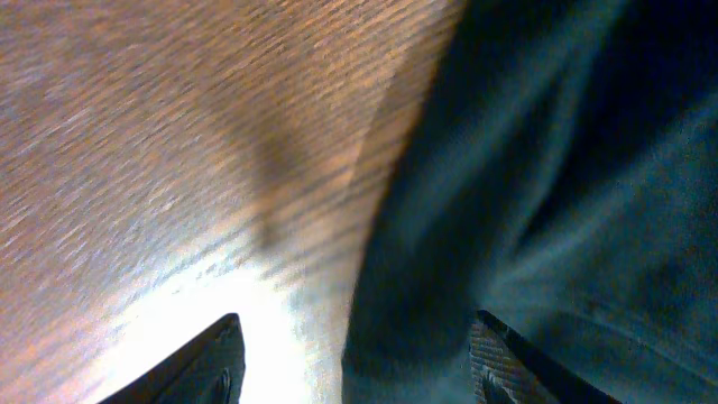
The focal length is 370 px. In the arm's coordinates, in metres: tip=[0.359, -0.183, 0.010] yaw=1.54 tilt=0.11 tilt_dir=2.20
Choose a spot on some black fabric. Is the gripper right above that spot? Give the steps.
Black fabric: at (546, 223)
Spot straight below the gripper: (351, 285)
Gap right in the picture ≈ 0.058 m
Gap up in the picture ≈ 0.021 m
Picture right, in the arm's axes = (cos(yaw), sin(yaw)) = (cos(1.54), sin(1.54)) = (0.031, 1.000)
Picture up, in the arm's axes = (-sin(yaw), cos(yaw)) = (-1.000, 0.031)
Move = gap right * picture right + gap up * picture up = 0.058 * (0.031, 1.000) + 0.021 * (-1.000, 0.031) = (-0.019, 0.059) m
Target = tip + move = (0.359, -0.183) + (-0.019, 0.059) = (0.340, -0.124) m
Length of the move = sqrt((-0.019)^2 + 0.059^2) = 0.062 m
Lined up (within 0.02 m)? 0.062 >= 0.02, so no
